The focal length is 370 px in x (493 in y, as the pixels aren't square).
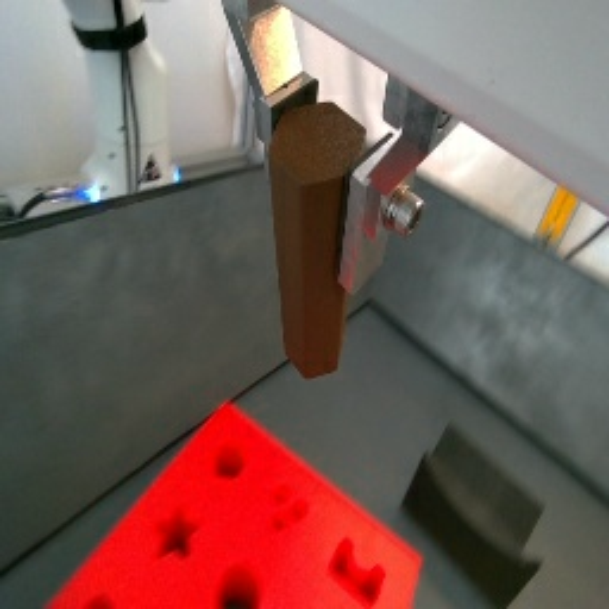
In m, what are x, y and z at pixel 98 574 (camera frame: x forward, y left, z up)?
(0.285, 0.154, -0.155)

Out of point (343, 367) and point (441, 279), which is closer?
point (343, 367)

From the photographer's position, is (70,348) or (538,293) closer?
(70,348)

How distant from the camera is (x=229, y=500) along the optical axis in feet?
1.122

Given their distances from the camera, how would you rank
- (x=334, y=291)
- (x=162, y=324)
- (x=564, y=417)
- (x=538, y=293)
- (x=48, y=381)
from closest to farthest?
(x=334, y=291) → (x=48, y=381) → (x=162, y=324) → (x=564, y=417) → (x=538, y=293)

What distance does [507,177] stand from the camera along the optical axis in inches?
26.62

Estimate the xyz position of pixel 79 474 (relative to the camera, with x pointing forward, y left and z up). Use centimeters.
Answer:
(35.8, 21.1, -12.2)

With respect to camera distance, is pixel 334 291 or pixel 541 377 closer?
pixel 334 291

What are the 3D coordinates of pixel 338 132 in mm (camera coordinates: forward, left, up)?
(121, -14, 43)

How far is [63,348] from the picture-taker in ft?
1.177

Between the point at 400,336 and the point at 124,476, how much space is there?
0.443 m

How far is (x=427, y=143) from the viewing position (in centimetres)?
10.1

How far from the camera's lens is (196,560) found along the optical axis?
0.305 m

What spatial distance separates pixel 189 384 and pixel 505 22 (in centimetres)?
42.4

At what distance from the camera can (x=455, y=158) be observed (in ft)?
2.376

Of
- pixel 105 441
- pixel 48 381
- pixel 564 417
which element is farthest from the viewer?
pixel 564 417

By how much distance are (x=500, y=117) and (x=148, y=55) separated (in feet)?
1.874

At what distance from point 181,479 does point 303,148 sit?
0.983 ft

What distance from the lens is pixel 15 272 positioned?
13.44 inches

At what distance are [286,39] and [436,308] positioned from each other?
1.816 feet

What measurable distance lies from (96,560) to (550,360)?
1.943 feet

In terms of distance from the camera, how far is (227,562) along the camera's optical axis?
0.308 metres

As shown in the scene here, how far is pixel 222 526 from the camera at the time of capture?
325 millimetres
